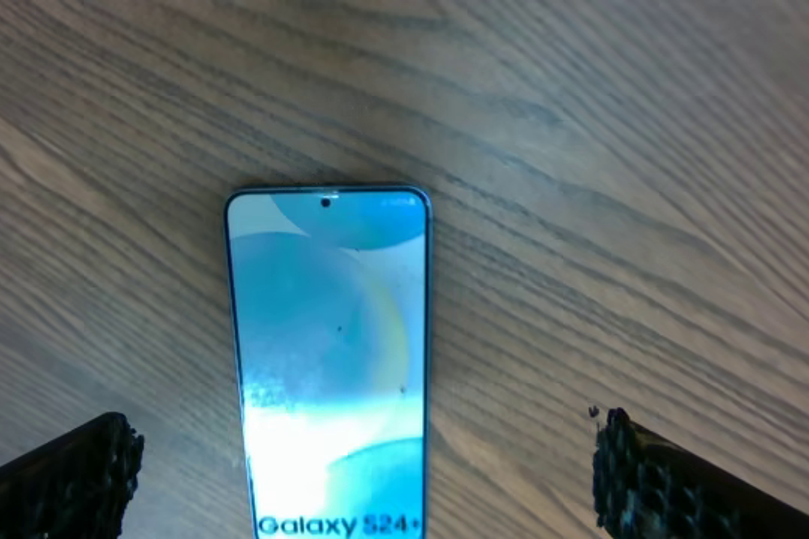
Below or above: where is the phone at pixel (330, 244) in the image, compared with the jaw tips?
above
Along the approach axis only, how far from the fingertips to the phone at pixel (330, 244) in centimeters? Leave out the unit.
9.3
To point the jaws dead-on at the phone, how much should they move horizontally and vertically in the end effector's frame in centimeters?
left 1.5 / up 0.3
